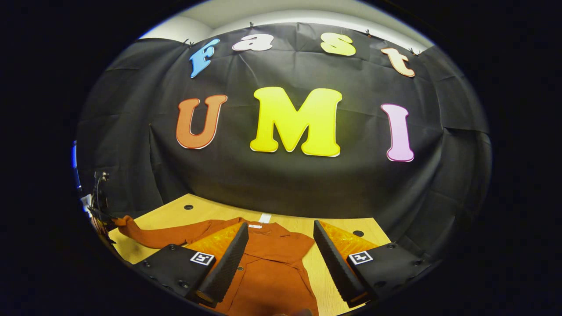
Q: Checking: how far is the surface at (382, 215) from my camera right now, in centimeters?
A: That's 57.8 centimeters.
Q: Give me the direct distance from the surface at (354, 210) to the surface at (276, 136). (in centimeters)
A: Roughly 55.3 centimeters.
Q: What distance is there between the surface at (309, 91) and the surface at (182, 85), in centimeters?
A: Looks like 79.2 centimeters.
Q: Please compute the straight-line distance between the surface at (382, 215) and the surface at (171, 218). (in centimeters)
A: Estimated: 107.6 centimeters.
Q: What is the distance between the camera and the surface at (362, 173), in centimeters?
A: I'd estimate 53.7 centimeters.
